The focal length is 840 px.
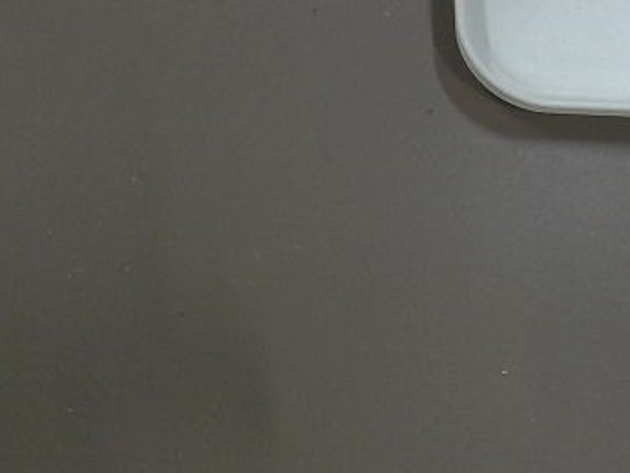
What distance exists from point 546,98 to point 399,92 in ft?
0.18

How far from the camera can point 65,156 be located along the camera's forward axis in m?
0.30

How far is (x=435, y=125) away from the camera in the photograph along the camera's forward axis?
0.31 metres

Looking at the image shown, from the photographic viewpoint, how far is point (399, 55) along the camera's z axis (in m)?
0.32

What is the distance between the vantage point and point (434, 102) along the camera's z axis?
0.32m

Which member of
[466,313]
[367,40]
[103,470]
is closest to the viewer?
[103,470]

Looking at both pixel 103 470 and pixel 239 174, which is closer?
pixel 103 470

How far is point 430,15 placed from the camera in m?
0.33

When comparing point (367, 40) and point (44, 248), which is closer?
point (44, 248)

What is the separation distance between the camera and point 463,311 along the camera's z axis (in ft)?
0.95

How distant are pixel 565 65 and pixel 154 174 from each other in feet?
0.54

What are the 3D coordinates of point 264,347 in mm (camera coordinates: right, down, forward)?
(-16, 37, 281)

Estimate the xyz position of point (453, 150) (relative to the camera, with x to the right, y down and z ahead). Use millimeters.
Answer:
(52, -32, 310)

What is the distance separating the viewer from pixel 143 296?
0.28 m

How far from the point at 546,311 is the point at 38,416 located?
17.1 centimetres

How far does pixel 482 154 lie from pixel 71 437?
17.1 centimetres

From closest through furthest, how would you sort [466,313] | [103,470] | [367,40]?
[103,470]
[466,313]
[367,40]

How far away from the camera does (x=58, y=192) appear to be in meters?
0.29

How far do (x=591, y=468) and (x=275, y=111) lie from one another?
16.6 cm

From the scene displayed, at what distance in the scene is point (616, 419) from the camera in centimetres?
28.3

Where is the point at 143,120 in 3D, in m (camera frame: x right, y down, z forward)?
(-0.060, -0.041, 0.303)

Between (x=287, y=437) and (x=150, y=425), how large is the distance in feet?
0.14
